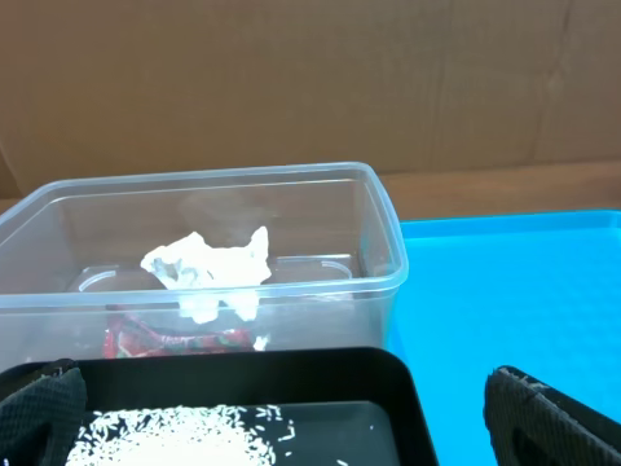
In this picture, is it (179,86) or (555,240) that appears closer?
(555,240)

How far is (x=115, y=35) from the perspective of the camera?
0.52m

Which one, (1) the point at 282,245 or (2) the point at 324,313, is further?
(1) the point at 282,245

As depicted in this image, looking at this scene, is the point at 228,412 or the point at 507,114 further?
the point at 507,114

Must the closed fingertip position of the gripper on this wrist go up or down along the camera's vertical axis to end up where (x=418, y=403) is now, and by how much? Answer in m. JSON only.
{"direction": "down", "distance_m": 0.063}

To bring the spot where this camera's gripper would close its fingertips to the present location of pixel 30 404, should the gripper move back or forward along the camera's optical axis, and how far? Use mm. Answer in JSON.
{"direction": "back", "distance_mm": 22}

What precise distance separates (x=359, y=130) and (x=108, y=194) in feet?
1.12

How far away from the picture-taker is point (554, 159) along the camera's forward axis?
62.0 cm

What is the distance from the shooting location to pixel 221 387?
280 mm

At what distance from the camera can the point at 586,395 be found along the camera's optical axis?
0.29 m

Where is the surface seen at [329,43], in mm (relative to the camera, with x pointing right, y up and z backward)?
(23, 237, -526)

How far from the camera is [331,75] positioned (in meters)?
0.55

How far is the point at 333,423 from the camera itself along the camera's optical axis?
0.27 meters

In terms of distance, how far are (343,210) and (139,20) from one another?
357mm

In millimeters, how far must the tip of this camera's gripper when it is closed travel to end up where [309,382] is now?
196

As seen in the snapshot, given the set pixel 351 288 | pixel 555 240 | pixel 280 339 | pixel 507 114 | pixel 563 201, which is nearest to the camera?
pixel 351 288

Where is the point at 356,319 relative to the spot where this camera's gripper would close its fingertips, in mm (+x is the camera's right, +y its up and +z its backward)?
(34, -19, -164)

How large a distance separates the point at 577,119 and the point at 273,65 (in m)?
0.42

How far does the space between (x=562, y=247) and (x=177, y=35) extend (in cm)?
50.3

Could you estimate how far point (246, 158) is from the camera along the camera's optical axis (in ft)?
1.99

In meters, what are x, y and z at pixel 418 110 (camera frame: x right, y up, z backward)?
(0.145, 0.165, -0.574)

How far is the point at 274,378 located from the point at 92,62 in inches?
19.39

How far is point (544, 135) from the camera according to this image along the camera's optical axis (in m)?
0.60

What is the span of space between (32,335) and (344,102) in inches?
17.68

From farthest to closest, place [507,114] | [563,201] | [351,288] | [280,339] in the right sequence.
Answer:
[507,114], [563,201], [280,339], [351,288]

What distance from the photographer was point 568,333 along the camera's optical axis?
0.33m

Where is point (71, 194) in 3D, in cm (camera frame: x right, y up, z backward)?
(-23.4, 3.7, -39.9)
